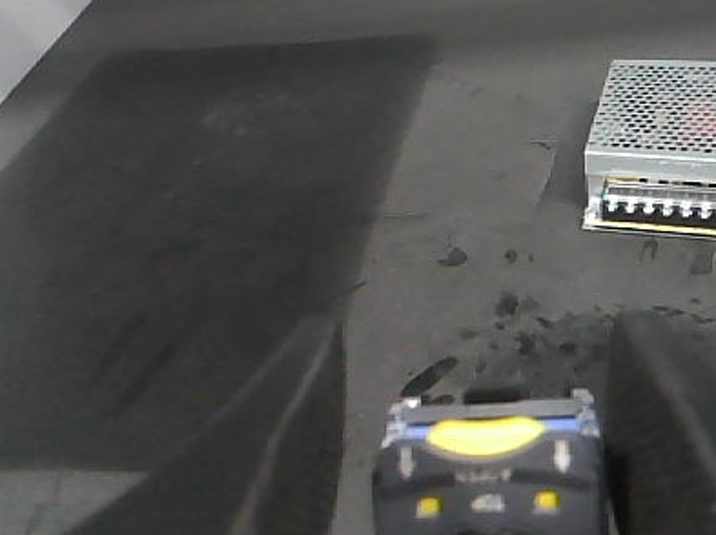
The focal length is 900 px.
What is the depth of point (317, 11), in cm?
78.4
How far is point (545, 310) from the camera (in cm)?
43.7
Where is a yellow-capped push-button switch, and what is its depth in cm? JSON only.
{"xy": [474, 437], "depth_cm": 8.7}
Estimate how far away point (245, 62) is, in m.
0.714
